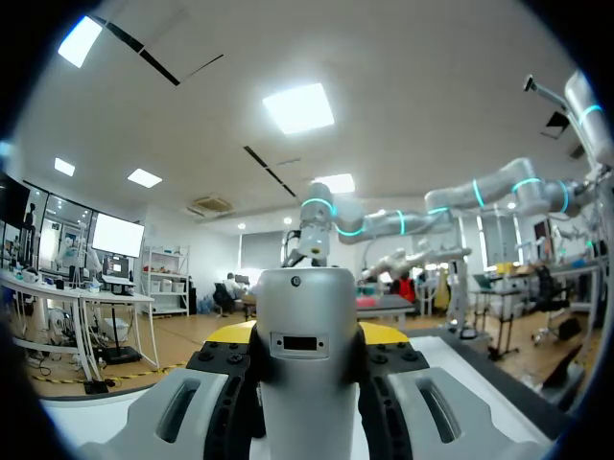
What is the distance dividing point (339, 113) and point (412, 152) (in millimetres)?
1283

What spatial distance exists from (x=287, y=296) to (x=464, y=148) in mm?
3301

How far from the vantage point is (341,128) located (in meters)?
2.145

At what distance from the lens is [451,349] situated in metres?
0.410

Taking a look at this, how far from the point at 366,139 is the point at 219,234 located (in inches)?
188.68

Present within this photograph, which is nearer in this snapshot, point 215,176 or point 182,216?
point 215,176

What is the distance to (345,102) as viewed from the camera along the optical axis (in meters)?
1.730

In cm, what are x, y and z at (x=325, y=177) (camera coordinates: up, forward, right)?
(99.2, 328.4, 22.9)

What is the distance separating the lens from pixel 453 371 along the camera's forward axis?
0.944 ft

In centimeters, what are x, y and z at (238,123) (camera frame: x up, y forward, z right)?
(130.3, 194.7, -83.7)

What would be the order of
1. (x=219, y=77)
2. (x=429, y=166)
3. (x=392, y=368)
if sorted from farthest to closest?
(x=429, y=166) > (x=219, y=77) > (x=392, y=368)

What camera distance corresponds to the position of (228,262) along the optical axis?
5.628 m

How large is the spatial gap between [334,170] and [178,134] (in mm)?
2328

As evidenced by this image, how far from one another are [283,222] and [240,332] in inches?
202.18

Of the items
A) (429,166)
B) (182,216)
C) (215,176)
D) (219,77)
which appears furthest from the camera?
(182,216)

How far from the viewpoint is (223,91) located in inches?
57.65

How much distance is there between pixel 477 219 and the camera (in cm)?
418.5

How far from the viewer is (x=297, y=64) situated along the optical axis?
1279 mm

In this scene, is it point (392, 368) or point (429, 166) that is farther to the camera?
point (429, 166)

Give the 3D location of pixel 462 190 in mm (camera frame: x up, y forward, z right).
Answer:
(170, 571, 544)

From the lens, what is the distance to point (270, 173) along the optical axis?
3.119 meters

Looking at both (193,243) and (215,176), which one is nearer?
(215,176)

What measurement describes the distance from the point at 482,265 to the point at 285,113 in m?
5.539
